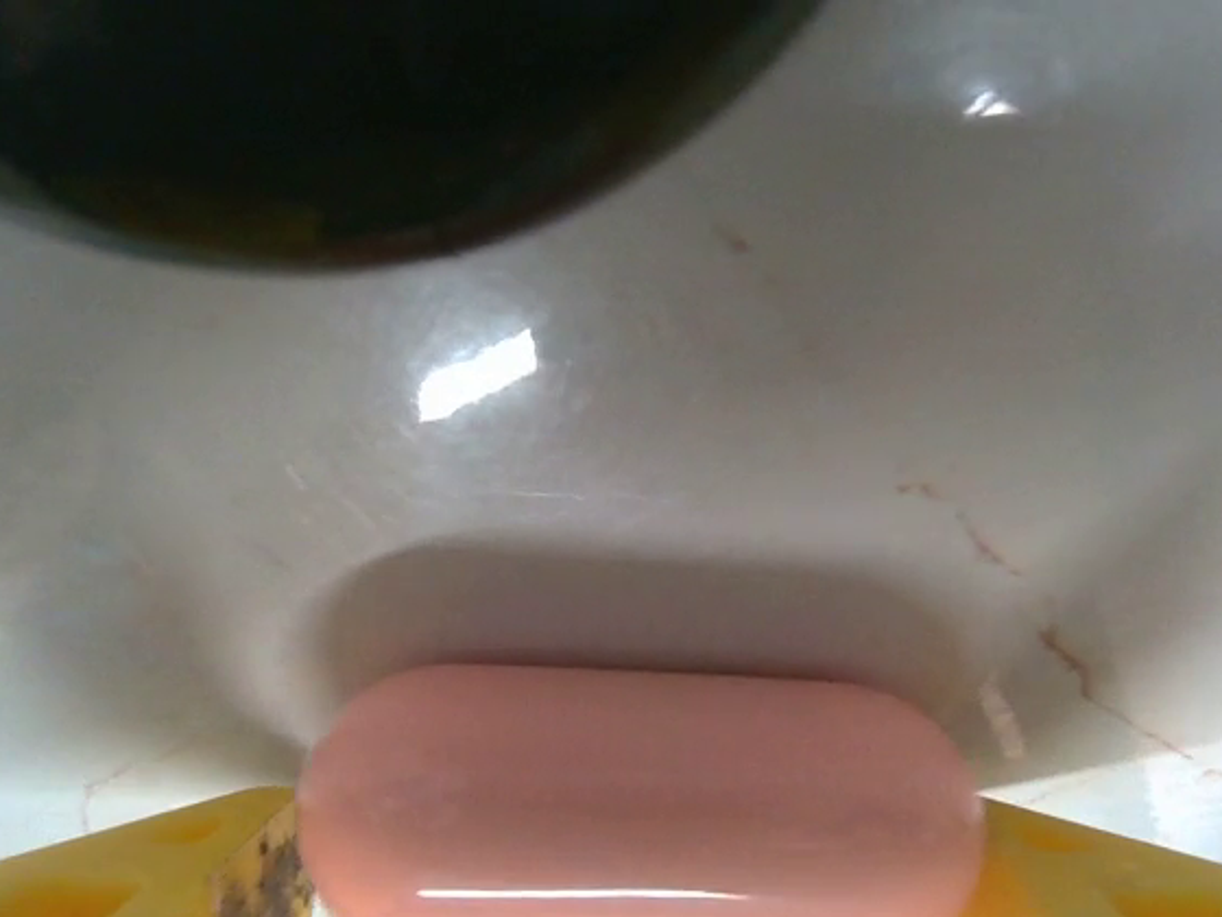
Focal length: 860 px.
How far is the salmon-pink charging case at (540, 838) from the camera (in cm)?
7.2
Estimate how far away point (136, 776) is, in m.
0.095
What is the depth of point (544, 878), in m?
0.067
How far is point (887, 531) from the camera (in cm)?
6.7
